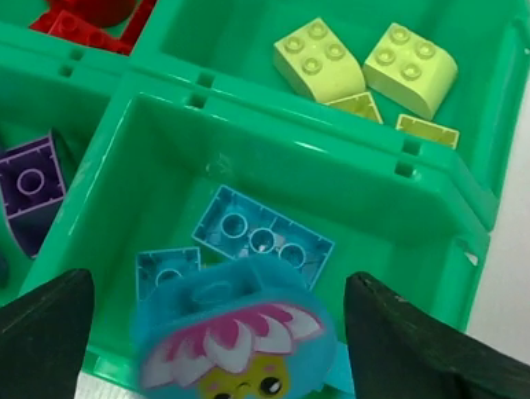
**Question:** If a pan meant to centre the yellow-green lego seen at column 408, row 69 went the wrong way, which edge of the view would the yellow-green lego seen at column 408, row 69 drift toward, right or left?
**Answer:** right

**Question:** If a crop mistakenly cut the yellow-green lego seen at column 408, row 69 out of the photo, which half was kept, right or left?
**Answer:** left

